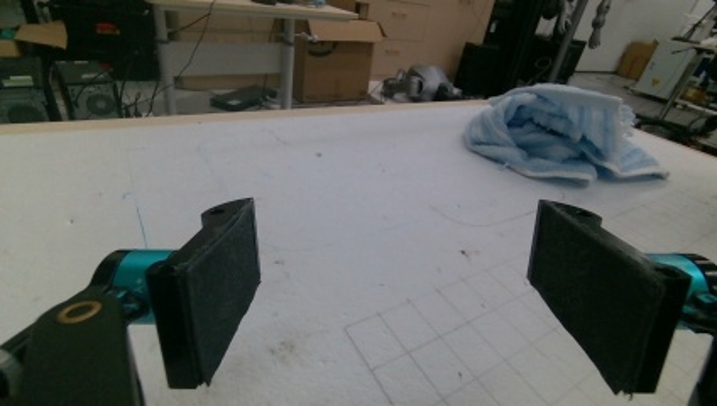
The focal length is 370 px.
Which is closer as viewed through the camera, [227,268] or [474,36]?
[227,268]

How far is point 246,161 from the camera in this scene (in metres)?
0.298

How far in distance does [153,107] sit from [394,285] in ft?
6.436

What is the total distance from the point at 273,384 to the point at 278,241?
90 millimetres

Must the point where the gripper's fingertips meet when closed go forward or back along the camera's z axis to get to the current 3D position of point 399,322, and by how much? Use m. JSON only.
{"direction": "forward", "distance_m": 0.066}

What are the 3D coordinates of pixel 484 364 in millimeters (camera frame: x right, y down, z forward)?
(57, 73, 165)

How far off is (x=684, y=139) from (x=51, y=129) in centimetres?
368.3

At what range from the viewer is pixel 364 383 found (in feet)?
0.492

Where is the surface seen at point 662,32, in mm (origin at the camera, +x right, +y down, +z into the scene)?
(3036, -1704, 3650)

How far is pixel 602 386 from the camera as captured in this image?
16.4 cm

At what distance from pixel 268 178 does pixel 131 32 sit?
2354 mm

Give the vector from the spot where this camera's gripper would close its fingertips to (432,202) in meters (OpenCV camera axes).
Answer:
(0.047, -0.008, 0.169)

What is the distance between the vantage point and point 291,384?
0.477 ft

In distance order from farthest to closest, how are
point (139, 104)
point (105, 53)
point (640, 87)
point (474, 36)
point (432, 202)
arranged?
point (640, 87) > point (474, 36) > point (105, 53) > point (139, 104) > point (432, 202)

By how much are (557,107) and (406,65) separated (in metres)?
2.751

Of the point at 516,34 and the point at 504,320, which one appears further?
the point at 516,34

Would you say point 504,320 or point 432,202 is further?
point 432,202

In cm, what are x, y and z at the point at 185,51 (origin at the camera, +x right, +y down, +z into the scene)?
(-76.7, -67.0, 161.2)

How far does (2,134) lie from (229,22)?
1724 millimetres

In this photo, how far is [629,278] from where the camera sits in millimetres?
67

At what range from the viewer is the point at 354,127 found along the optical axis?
0.394m

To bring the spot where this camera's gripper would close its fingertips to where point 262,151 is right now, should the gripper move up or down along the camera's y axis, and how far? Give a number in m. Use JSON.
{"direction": "up", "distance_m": 0.052}

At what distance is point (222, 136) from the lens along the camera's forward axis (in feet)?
1.091

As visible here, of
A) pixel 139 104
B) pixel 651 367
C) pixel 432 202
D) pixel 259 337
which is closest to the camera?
pixel 651 367

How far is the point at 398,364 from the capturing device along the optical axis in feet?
0.524

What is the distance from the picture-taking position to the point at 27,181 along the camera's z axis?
0.773ft

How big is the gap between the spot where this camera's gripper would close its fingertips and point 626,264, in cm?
6.1
